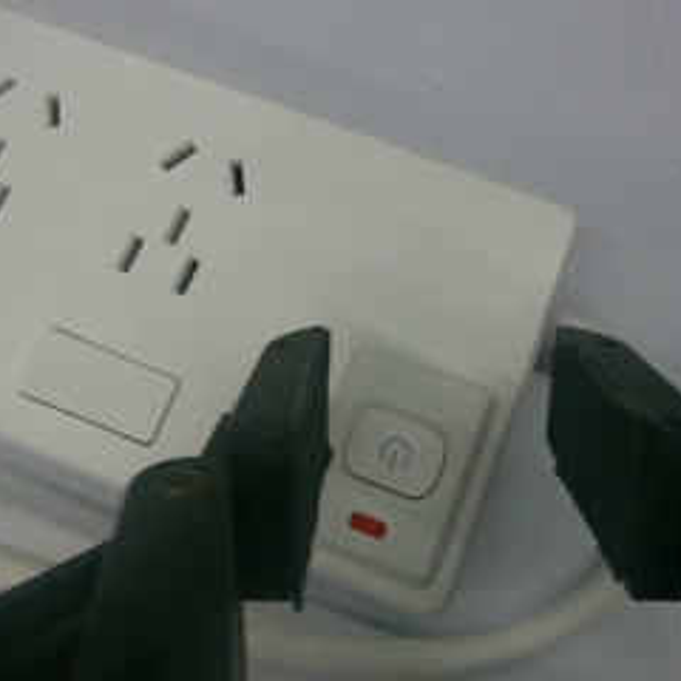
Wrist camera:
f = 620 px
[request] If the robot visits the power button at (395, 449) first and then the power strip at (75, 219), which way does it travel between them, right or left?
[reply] left
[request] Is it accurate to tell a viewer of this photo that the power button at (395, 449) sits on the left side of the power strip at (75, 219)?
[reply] no
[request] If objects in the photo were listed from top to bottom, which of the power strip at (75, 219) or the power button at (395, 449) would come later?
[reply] the power button
